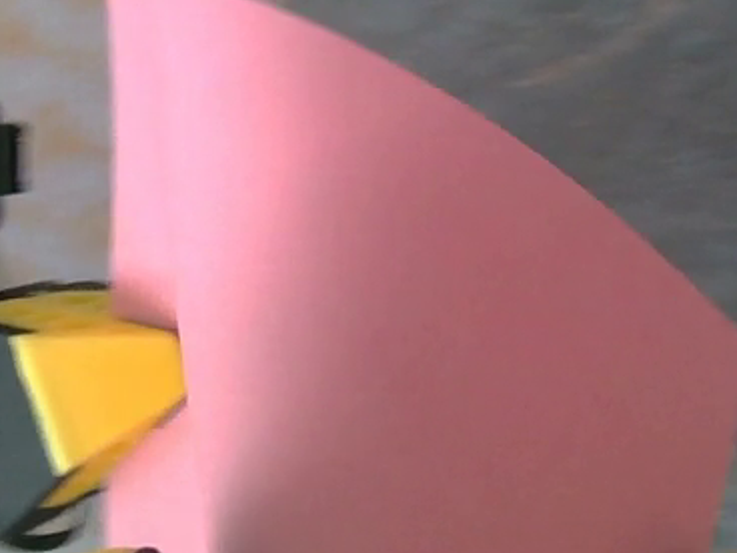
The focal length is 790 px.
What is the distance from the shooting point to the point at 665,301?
0.096 m

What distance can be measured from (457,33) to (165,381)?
374mm

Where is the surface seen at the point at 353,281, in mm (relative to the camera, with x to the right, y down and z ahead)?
(-2, 1, 105)

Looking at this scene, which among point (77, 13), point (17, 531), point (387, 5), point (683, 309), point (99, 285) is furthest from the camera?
point (77, 13)

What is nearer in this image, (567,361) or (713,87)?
(567,361)

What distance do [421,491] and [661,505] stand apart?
0.101 feet

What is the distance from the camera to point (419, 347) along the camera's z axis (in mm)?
101

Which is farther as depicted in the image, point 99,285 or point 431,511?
point 99,285

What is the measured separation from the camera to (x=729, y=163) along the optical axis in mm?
319

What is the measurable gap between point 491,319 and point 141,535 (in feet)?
0.506

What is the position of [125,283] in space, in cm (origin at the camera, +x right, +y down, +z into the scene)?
(-6.2, 0.2, 20.8)

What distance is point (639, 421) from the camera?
3.79 inches

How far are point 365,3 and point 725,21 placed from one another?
1.098 feet

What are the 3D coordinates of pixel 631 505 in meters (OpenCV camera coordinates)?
(0.033, 0.029, 0.096)

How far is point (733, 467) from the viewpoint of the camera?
0.290 m

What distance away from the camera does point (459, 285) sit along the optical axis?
3.93 inches

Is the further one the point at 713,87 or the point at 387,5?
the point at 387,5

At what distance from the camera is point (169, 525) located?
0.683 ft

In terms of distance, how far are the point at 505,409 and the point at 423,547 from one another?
2.1cm

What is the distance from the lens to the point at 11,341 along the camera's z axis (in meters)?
0.190

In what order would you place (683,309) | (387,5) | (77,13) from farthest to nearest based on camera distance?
(77,13)
(387,5)
(683,309)

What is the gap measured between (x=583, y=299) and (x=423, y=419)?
0.084 feet

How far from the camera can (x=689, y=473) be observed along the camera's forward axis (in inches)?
3.78
